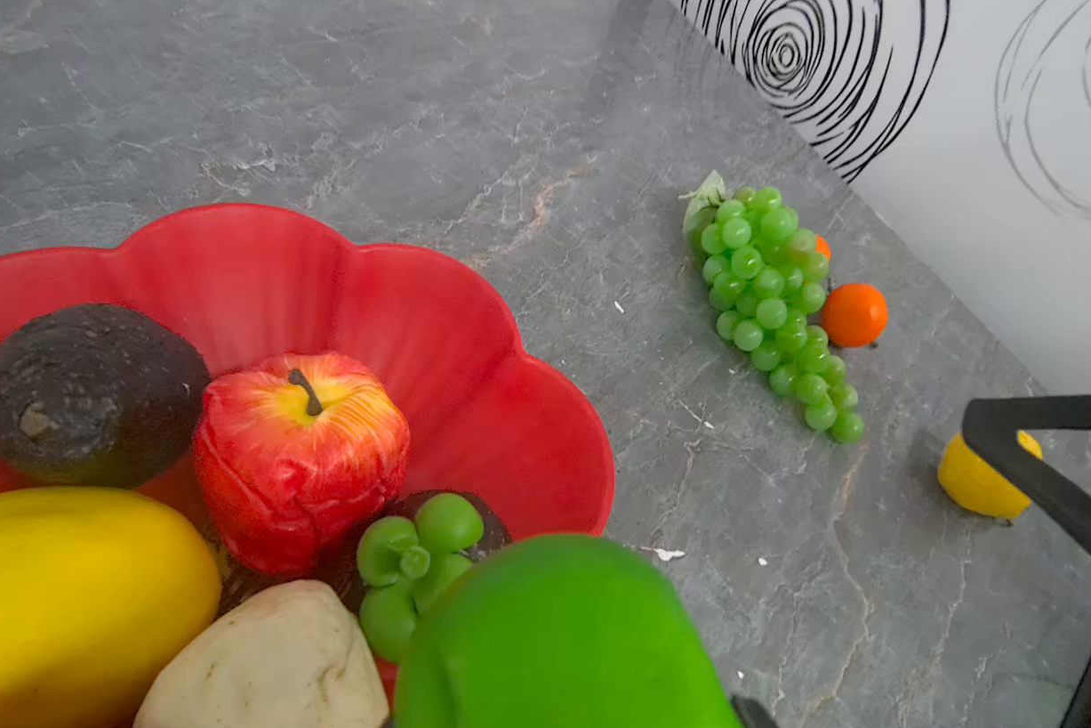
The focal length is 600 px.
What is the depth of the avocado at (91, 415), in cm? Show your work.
Real size ≈ 5.6 cm
Edges: (87, 485), (99, 303)
Size in pixels = √((99 − 87)² + (485 − 303)²) = 182 px
Depth = focal length × real size / size in pixels = 600 × 5.6 / 182 = 18.5 cm
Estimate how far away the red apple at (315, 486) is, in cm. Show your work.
Real size ≈ 7.0 cm
Edges: (269, 359), (341, 558)
Size in pixels = √((341 − 269)² + (558 − 359)²) = 212 px
Depth = focal length × real size / size in pixels = 600 × 7.0 / 212 = 19.8 cm
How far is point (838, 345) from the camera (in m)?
0.429
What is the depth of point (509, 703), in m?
0.069
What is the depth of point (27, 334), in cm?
17.7
